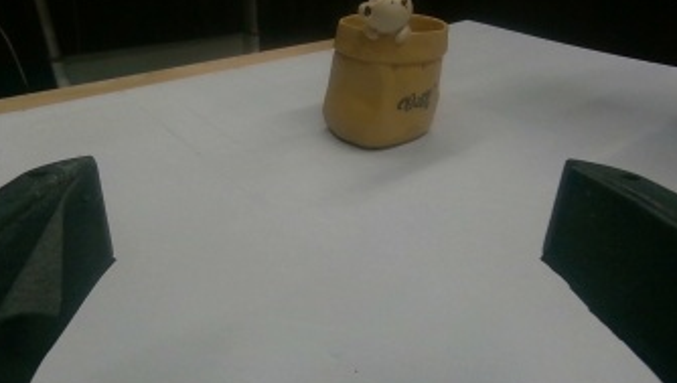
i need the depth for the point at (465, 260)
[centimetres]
Somewhere near 21.9 cm.

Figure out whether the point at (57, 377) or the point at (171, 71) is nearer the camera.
The point at (57, 377) is in front.

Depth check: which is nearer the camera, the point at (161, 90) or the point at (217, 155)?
Closer: the point at (217, 155)

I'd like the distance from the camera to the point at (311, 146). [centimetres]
About 31.5 cm.

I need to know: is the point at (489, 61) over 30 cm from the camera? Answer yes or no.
yes

